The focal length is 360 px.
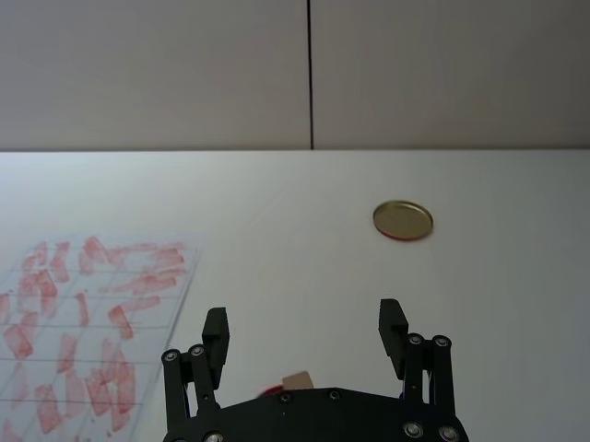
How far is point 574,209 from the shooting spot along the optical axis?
43.4 cm

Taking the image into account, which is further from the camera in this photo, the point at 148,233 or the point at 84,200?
the point at 84,200

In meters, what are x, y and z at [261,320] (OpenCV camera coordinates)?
(-0.032, 0.091, 0.329)

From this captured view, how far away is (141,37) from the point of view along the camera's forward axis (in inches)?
18.47

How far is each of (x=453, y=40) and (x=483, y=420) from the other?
42.9cm

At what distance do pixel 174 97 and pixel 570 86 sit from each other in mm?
543

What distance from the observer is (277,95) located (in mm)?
509

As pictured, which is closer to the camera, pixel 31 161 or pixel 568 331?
pixel 568 331

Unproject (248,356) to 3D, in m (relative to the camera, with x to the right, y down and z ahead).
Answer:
(-0.041, 0.114, 0.303)

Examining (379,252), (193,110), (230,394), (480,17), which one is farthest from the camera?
(193,110)

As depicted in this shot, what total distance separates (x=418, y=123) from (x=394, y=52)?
11.0 centimetres

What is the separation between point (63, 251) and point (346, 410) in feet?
1.326

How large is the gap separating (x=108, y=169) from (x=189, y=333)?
328 mm

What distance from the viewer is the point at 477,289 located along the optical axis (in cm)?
34.8

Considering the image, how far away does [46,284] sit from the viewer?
36.6 cm

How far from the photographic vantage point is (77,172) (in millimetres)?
524

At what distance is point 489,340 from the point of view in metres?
0.306

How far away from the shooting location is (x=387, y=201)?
1.441 ft

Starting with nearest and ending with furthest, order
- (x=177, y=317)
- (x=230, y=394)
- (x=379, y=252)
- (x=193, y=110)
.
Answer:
(x=230, y=394) → (x=177, y=317) → (x=379, y=252) → (x=193, y=110)

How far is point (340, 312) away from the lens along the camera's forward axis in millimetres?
333

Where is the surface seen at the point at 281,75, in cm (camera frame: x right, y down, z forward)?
(-2.1, -19.8, 49.3)

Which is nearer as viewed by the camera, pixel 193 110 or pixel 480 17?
pixel 480 17

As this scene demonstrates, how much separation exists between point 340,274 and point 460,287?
0.382 feet
